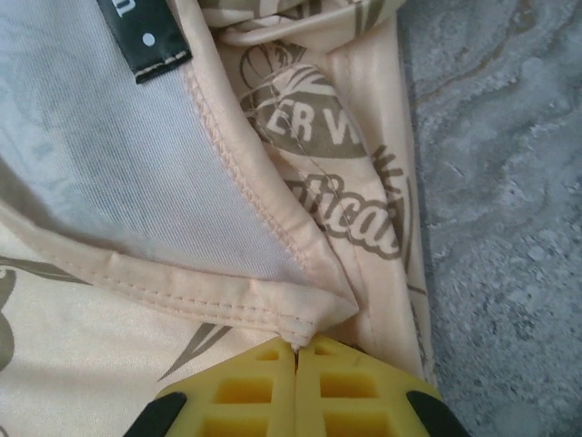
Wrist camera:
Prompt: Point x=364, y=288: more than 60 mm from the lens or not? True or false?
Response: True

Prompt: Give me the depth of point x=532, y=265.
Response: Roughly 97 mm

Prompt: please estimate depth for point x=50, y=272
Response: Roughly 99 mm

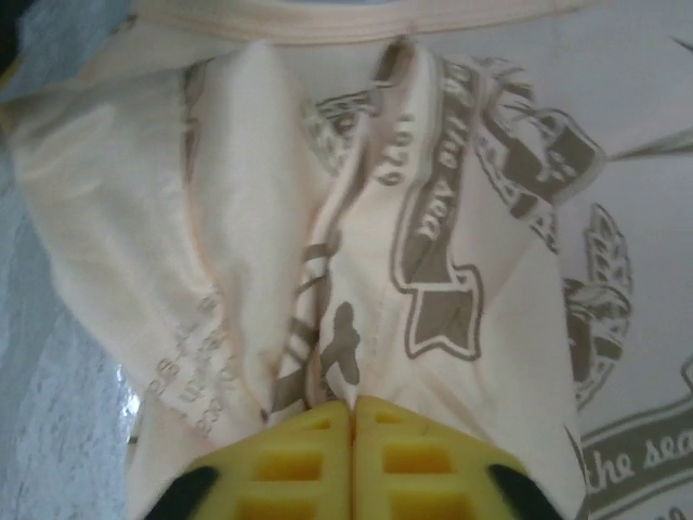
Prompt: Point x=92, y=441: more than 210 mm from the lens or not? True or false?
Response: False

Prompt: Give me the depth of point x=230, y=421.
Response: Roughly 93 mm

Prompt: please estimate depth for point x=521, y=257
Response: Roughly 114 mm

